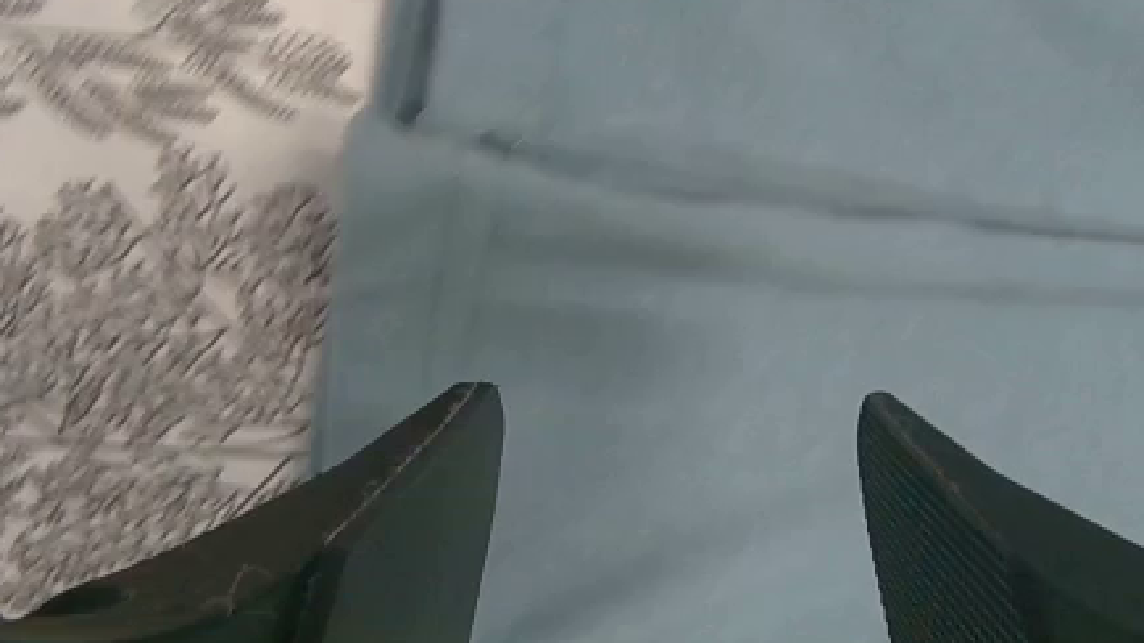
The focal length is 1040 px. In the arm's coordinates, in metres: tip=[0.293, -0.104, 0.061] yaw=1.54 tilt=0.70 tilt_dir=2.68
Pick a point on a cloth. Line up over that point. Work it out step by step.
Cloth: at (1021, 40)
Going straight down, the gripper lands at: (588, 322)
Offset right in the image: about 0.088 m
Offset up in the image: about 0.052 m
Image right, in the arm's axes = (cos(yaw), sin(yaw)) = (cos(1.54), sin(1.54)) = (0.031, 1.000)
Image up, in the arm's axes = (-sin(yaw), cos(yaw)) = (-1.000, 0.031)
Move = offset right * image right + offset up * image up = 0.088 * (0.031, 1.000) + 0.052 * (-1.000, 0.031) = (-0.049, 0.090) m
New position = tip + move = (0.293, -0.104) + (-0.049, 0.090) = (0.244, -0.014) m
Length of the move = sqrt((-0.049)^2 + 0.090^2) = 0.102 m
Already lined up (within 0.02 m)? 0.102 >= 0.02, so no
